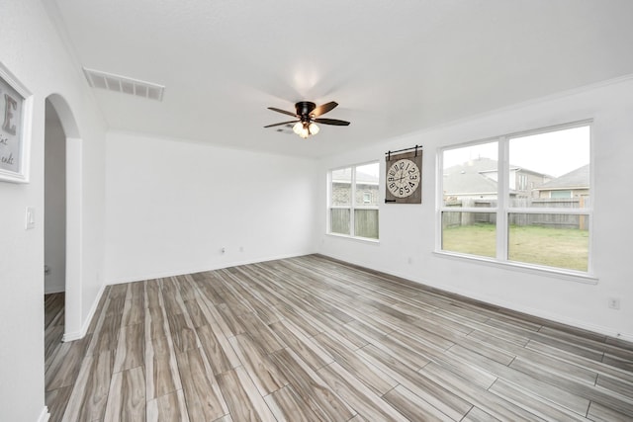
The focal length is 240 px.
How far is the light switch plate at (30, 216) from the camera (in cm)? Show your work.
Endpoints: (30, 207), (30, 229)
Actual span ~ 12.1 cm
Span in the image = 229 - 207 = 22 px
Distance = focal length * actual span / span in the image = 240 * 12.1 / 22 = 132.0 cm
